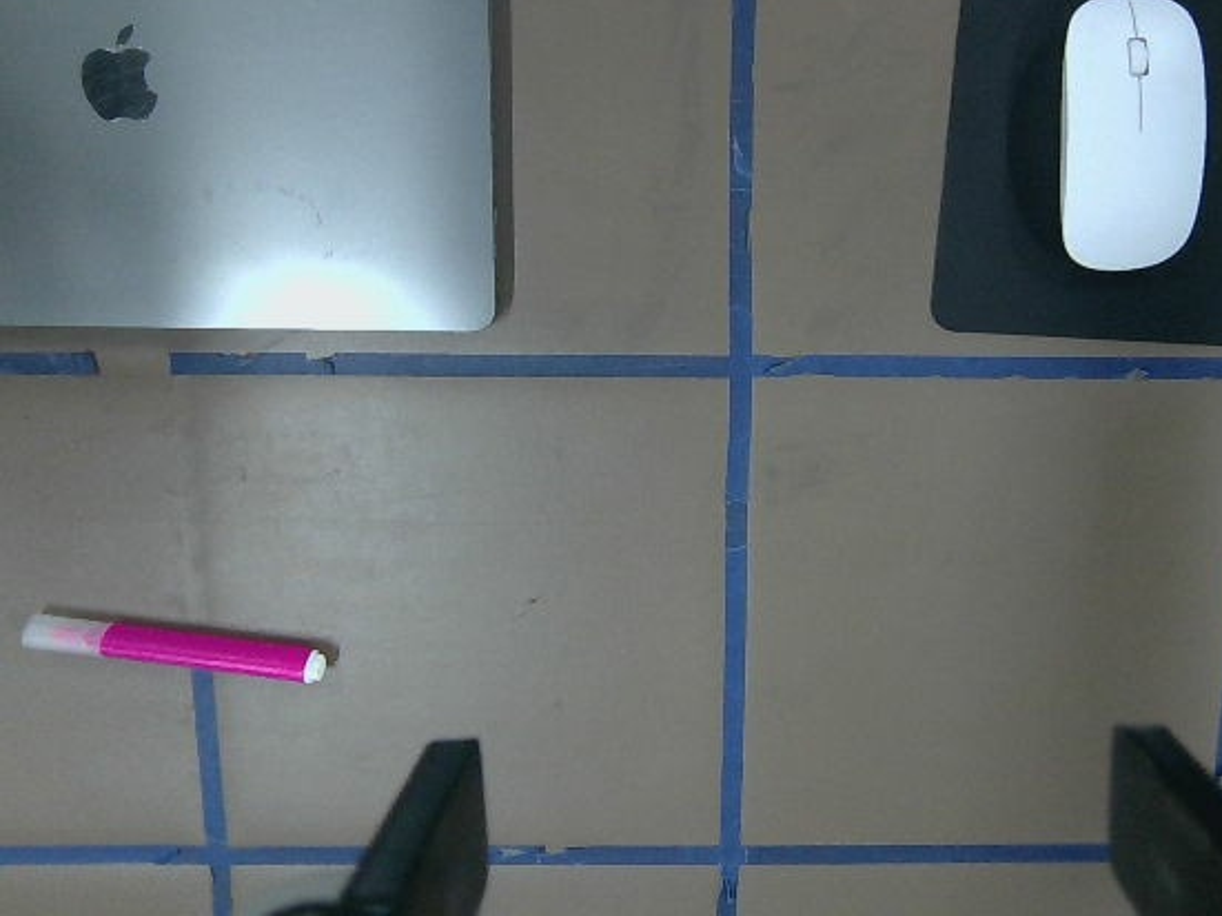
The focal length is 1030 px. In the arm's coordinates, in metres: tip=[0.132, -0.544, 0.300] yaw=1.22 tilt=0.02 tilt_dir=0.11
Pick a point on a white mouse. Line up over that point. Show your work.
White mouse: at (1136, 89)
Spot straight below the gripper: (736, 436)
Error right in the picture ~ 0.163 m
Error up in the picture ~ 0.144 m
Picture right, in the arm's axes = (cos(yaw), sin(yaw)) = (cos(1.22), sin(1.22)) = (0.344, 0.939)
Picture up, in the arm's axes = (-sin(yaw), cos(yaw)) = (-0.939, 0.344)
Move = error right * picture right + error up * picture up = 0.163 * (0.344, 0.939) + 0.144 * (-0.939, 0.344) = (-0.079, 0.203) m
Goal = tip + move = (0.132, -0.544) + (-0.079, 0.203) = (0.053, -0.341) m
Distance to move = sqrt((-0.079)**2 + 0.203**2) = 0.218 m
Lined up before moving (within 0.02 m)? 0.218 >= 0.02, so no
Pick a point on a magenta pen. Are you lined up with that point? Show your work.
Magenta pen: at (149, 644)
Spot straight below the gripper: (736, 436)
Error right in the picture ~ -0.267 m
Error up in the picture ~ -0.089 m
Picture right, in the arm's axes = (cos(yaw), sin(yaw)) = (cos(1.22), sin(1.22)) = (0.344, 0.939)
Picture up, in the arm's axes = (-sin(yaw), cos(yaw)) = (-0.939, 0.344)
Move = error right * picture right + error up * picture up = -0.267 * (0.344, 0.939) + (-0.089) * (-0.939, 0.344) = (-0.008, -0.281) m
Goal = tip + move = (0.132, -0.544) + (-0.008, -0.281) = (0.124, -0.825) m
Distance to move = sqrt((-0.008)**2 + (-0.281)**2) = 0.281 m
Lined up (within 0.02 m)? 0.281 >= 0.02, so no
